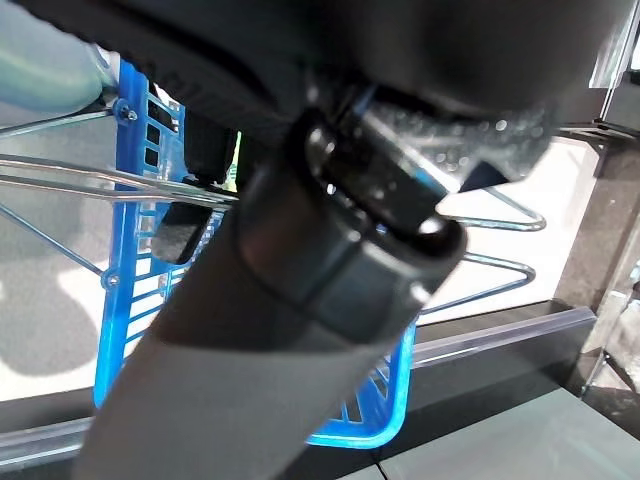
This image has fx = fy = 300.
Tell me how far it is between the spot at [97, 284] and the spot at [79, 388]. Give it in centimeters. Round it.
Around 21 cm, point to point.

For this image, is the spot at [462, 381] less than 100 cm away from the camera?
Yes.

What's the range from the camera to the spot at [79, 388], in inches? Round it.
It's 21 in away.

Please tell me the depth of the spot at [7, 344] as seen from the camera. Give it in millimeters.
I'd estimate 475 mm.

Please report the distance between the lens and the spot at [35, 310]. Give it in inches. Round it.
Roughly 19 in from the viewpoint.

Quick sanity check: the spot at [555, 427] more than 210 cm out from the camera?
No.

